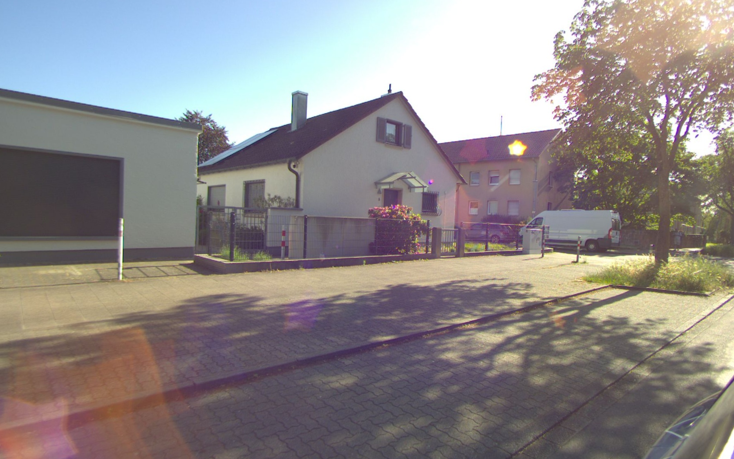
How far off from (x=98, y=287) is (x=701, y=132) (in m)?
15.2

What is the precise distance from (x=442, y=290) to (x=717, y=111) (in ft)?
33.3

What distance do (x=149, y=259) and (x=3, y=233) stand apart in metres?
2.85

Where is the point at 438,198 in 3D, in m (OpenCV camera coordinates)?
(3.17, -1.33, 18.19)

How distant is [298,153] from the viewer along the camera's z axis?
13114 mm

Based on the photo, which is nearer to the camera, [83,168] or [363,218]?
[83,168]

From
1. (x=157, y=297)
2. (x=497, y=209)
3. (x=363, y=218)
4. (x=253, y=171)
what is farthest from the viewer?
(x=497, y=209)

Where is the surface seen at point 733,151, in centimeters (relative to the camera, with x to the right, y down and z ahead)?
(2485, -511, 2845)

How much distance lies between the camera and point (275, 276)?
28.1 ft

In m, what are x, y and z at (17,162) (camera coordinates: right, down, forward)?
(-7.50, -1.38, 8.44)

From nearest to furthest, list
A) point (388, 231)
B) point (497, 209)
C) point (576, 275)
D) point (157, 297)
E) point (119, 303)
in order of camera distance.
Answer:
point (119, 303) → point (157, 297) → point (576, 275) → point (388, 231) → point (497, 209)

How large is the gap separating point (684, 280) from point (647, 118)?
4.80 meters

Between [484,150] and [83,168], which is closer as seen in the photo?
[83,168]

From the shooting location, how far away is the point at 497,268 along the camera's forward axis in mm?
11715

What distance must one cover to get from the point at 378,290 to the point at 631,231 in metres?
29.2

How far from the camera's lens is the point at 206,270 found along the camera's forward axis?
879cm

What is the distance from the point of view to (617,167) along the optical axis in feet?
107

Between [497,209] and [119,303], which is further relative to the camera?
[497,209]

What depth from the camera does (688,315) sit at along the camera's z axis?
7.18m

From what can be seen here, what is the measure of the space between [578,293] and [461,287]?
97.3 inches

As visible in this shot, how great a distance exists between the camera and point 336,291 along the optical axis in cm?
746

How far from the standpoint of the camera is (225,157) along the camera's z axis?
19077 mm

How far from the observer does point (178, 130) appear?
10618mm
